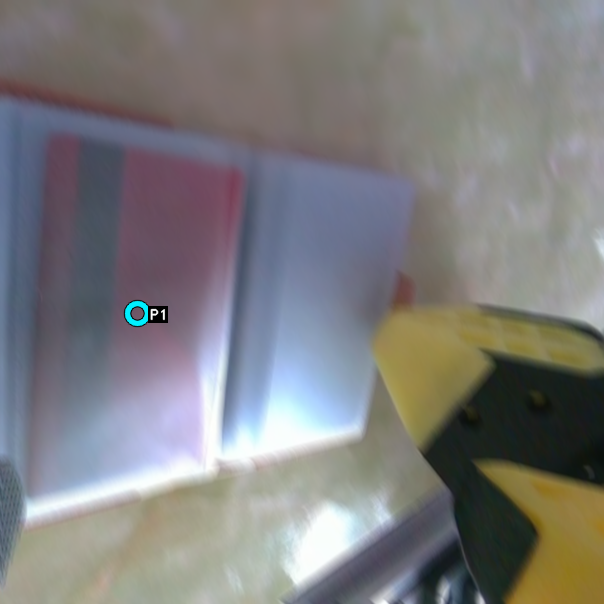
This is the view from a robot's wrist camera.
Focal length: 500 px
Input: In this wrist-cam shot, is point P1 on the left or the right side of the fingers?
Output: left
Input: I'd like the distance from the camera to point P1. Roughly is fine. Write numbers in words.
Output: twelve centimetres
